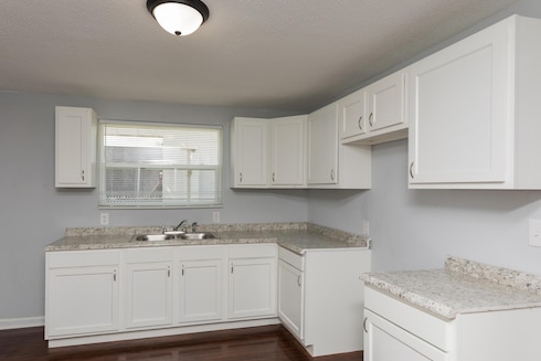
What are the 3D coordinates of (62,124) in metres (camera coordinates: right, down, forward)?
(-1.93, -0.52, 2.91)

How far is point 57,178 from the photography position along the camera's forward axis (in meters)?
2.91

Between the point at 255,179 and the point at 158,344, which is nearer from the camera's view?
the point at 158,344

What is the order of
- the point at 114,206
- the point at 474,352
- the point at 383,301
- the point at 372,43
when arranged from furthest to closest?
the point at 114,206 → the point at 372,43 → the point at 383,301 → the point at 474,352

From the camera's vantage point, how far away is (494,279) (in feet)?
5.96

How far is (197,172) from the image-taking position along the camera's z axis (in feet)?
12.0

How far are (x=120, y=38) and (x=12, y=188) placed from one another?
213 centimetres

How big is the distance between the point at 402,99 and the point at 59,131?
287 cm

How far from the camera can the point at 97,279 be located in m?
2.71

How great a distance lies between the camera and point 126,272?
279 cm

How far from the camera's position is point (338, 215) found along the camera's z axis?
3.35 m

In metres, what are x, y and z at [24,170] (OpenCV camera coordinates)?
(-2.44, -0.10, 3.08)

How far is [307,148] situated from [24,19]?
94.7 inches

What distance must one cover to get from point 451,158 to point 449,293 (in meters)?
0.66

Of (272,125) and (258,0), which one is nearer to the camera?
(258,0)

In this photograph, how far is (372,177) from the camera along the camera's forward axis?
9.41 feet

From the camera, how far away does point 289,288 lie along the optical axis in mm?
2938

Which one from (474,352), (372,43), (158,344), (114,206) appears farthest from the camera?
(114,206)

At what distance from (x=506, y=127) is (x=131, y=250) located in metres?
2.72

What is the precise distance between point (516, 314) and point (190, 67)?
96.2 inches

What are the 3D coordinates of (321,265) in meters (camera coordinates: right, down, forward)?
(0.41, 0.69, 2.70)

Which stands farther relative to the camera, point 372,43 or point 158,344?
point 158,344

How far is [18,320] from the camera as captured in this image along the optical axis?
119 inches
